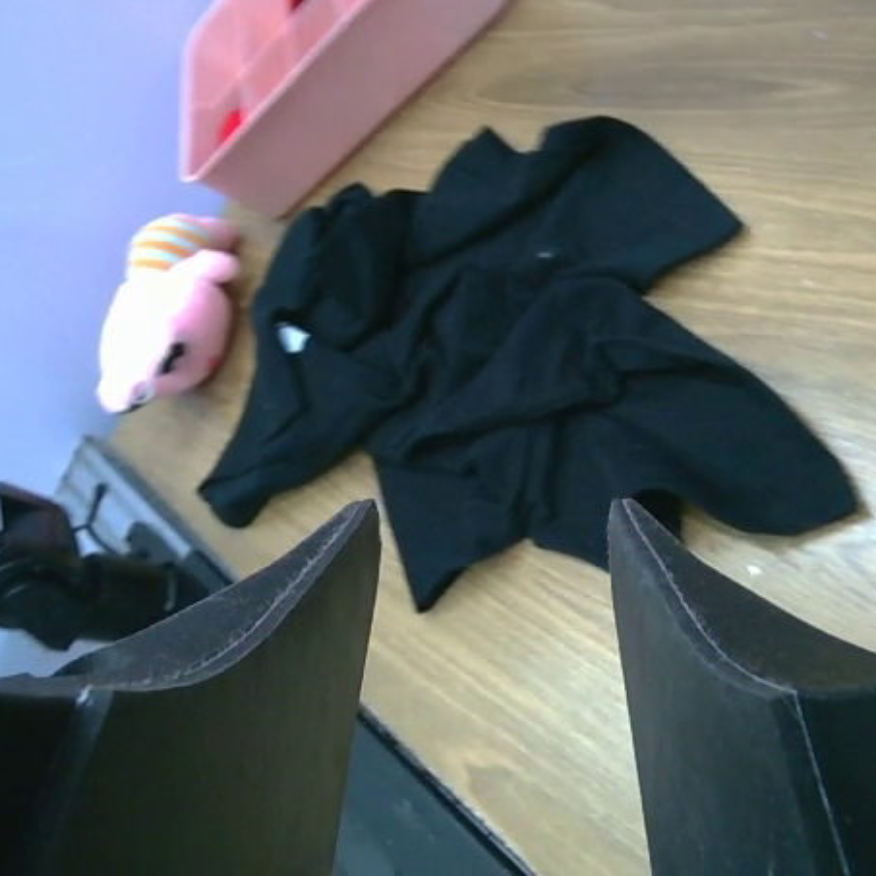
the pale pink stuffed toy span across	9.3 centimetres
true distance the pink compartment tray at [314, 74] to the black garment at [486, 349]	29.1 centimetres
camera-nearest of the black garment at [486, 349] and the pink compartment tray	the black garment
